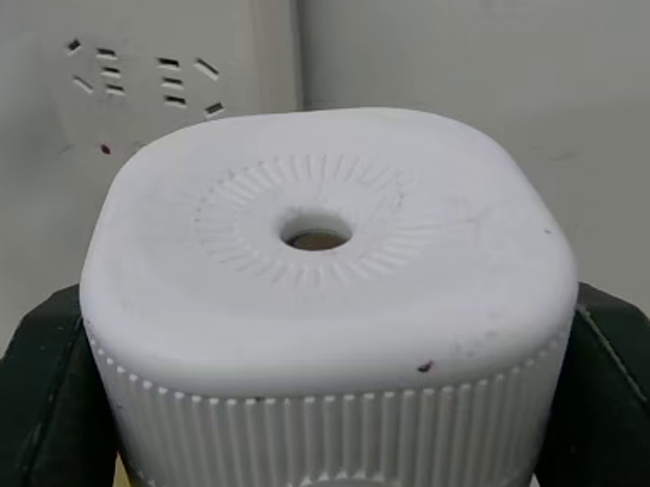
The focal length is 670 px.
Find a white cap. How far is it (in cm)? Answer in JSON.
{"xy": [331, 413], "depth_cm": 6.2}
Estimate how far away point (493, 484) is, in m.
0.07
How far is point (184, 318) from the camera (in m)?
0.07
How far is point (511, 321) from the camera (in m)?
0.06
